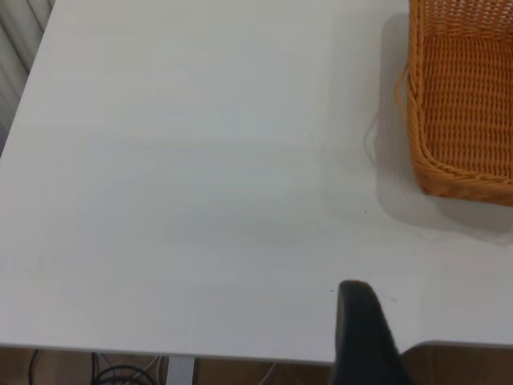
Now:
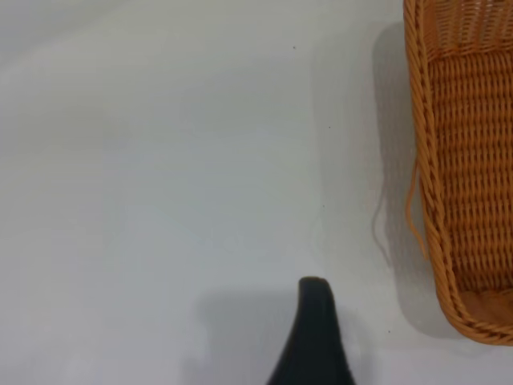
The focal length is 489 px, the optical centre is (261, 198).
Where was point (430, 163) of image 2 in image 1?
[417, 65]
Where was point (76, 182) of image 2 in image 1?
[131, 67]
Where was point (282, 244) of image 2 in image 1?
[289, 137]
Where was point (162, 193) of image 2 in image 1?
[198, 86]
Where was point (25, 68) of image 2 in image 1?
out of view
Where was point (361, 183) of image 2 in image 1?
[359, 107]
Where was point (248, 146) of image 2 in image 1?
[274, 67]
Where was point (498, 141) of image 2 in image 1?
[471, 94]
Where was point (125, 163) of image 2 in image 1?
[174, 61]
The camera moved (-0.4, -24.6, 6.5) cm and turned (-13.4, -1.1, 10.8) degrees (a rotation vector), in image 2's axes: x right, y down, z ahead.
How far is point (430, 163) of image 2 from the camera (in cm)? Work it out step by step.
In image 1: (417, 65)
Lens distortion: small
Without the rotation = (417, 65) rotated by (13.4, 1.1, -10.8) degrees = (402, -102)
Parallax in y = -102 - 163 = -265 px
Pixels from centre = -102 - 198 = -300 px
Depth = (focal length * move down - pixels from centre * move ahead) / parallax = (489 * (-24.6) - (-300) * 6.5) / (-265) = (-12029.4 - (-1950)) / (-265) = -10079.4 / (-265) = 38.0 cm
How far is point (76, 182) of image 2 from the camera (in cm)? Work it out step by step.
In image 1: (131, 67)
Lens distortion: small
Without the rotation = (131, 67) rotated by (13.4, 1.1, -10.8) degrees = (94, -35)
Parallax in y = -35 - 182 = -217 px
Pixels from centre = -35 - 198 = -233 px
Depth = (focal length * move down - pixels from centre * move ahead) / parallax = (489 * (-24.6) - (-233) * 6.5) / (-217) = (-12029.4 - (-1514.5)) / (-217) = -10514.9 / (-217) = 48.5 cm
